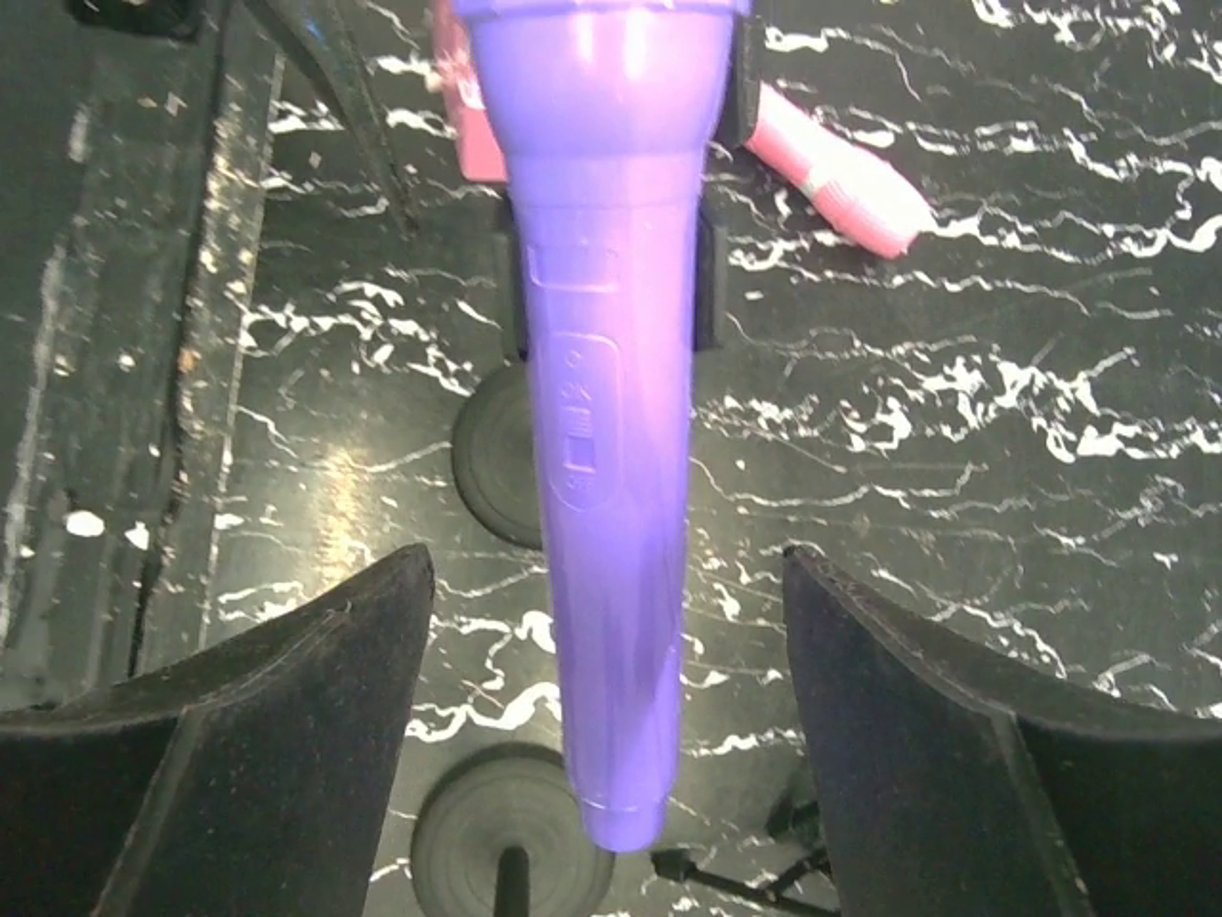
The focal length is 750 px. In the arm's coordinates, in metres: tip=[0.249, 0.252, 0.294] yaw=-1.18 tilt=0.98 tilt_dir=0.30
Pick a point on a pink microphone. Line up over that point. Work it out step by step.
Pink microphone: at (867, 201)
Spot straight below the gripper: (603, 565)
Error right in the image ~ 0.181 m
Error up in the image ~ 0.200 m
Image right, in the arm's axes = (cos(yaw), sin(yaw)) = (cos(-1.18), sin(-1.18)) = (0.381, -0.925)
Image up, in the arm's axes = (-sin(yaw), cos(yaw)) = (0.925, 0.381)
Move = error right * image right + error up * image up = 0.181 * (0.381, -0.925) + 0.200 * (0.925, 0.381) = (0.254, -0.091) m
Goal = tip + move = (0.249, 0.252) + (0.254, -0.091) = (0.503, 0.161) m
Distance to move = sqrt(0.254**2 + (-0.091)**2) = 0.270 m
Lined up before the move (within 0.02 m)? 0.270 >= 0.02, so no
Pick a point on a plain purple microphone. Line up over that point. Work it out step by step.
Plain purple microphone: at (604, 90)
Spot straight below the gripper: (603, 565)
Error right in the image ~ -0.006 m
Error up in the image ~ 0.072 m
Image right, in the arm's axes = (cos(yaw), sin(yaw)) = (cos(-1.18), sin(-1.18)) = (0.381, -0.925)
Image up, in the arm's axes = (-sin(yaw), cos(yaw)) = (0.925, 0.381)
Move = error right * image right + error up * image up = -0.006 * (0.381, -0.925) + 0.072 * (0.925, 0.381) = (0.064, 0.033) m
Goal = tip + move = (0.249, 0.252) + (0.064, 0.033) = (0.313, 0.285) m
Distance to move = sqrt(0.064**2 + 0.033**2) = 0.072 m
Lined up before the move (within 0.02 m)? 0.072 >= 0.02, so no
